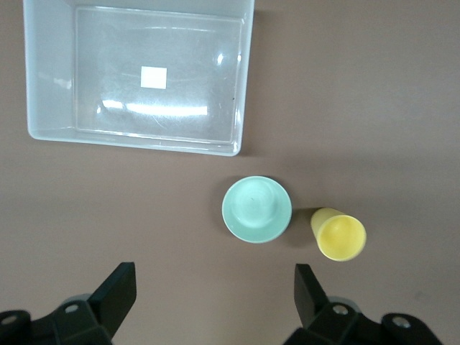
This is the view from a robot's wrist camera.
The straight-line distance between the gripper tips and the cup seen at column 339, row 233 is 38.1 centimeters.
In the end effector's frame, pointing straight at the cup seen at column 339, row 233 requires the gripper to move down.
